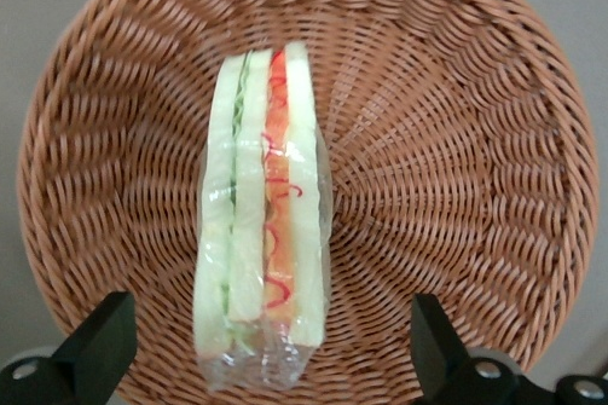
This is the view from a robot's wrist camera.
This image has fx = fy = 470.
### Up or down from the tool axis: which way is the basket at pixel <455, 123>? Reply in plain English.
In gripper coordinates, pointing straight at the basket at pixel <455, 123> requires the gripper to move up.

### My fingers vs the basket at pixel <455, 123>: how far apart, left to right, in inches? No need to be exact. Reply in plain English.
Seen from the wrist camera, the basket at pixel <455, 123> is offset from the fingertips by 4 in to the right.

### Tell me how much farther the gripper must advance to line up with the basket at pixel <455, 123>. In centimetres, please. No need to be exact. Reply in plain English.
The axial distance from the jaws to the basket at pixel <455, 123> is 11 cm.

